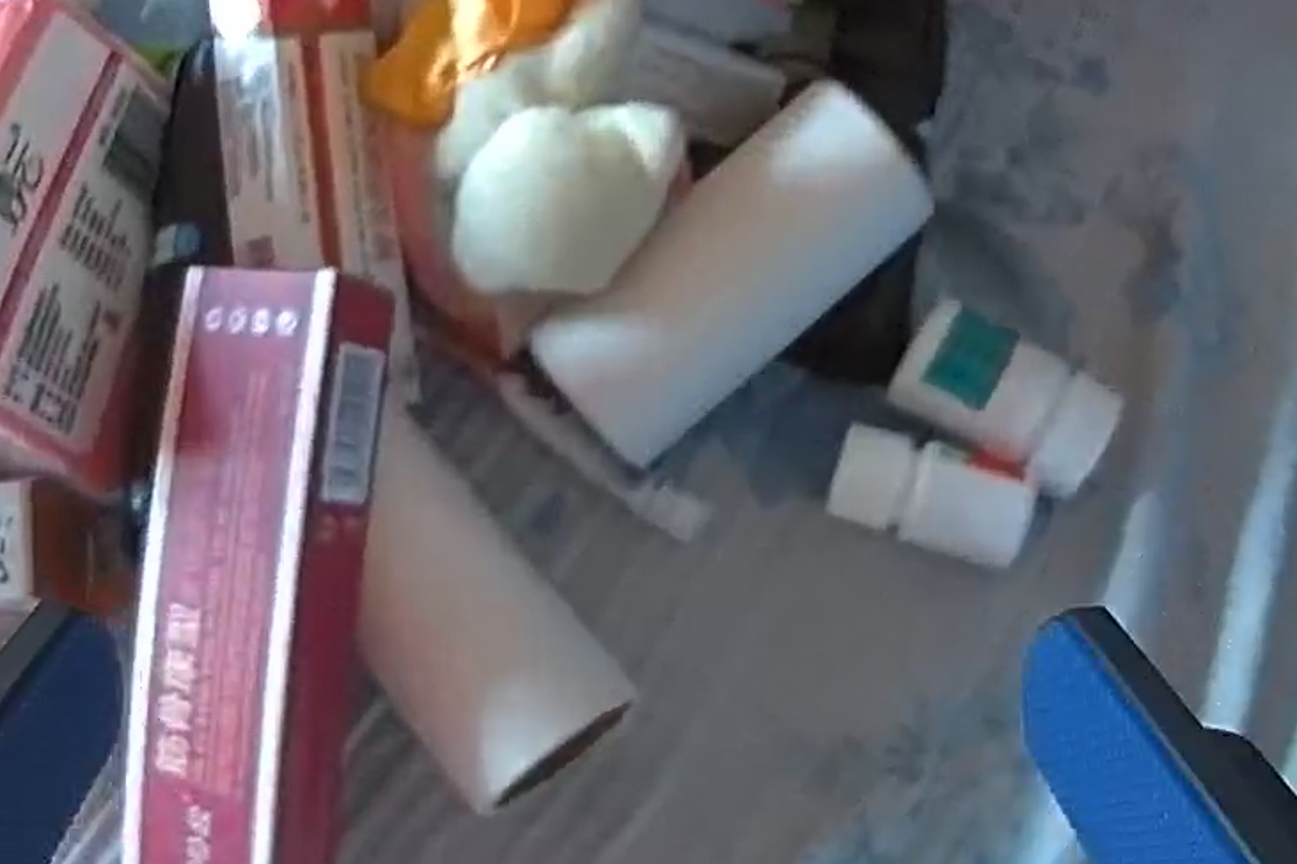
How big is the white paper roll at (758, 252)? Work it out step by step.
Actual size ≈ 9.9 cm
Opposite edges: (578, 411), (892, 134)
Size in the image = sqrt((892 - 578)^2 + (411 - 134)^2) = 419 px
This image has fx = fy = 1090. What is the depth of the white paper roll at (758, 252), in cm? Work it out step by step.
Distance from the camera = focal length * actual size / size in the image = 1090 * 9.9 / 419 = 25.8 cm
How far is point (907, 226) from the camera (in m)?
0.26
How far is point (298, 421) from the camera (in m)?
0.22
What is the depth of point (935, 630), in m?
0.26
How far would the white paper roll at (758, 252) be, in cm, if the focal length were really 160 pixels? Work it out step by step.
Distance from the camera = focal length * actual size / size in the image = 160 * 9.9 / 419 = 3.8 cm
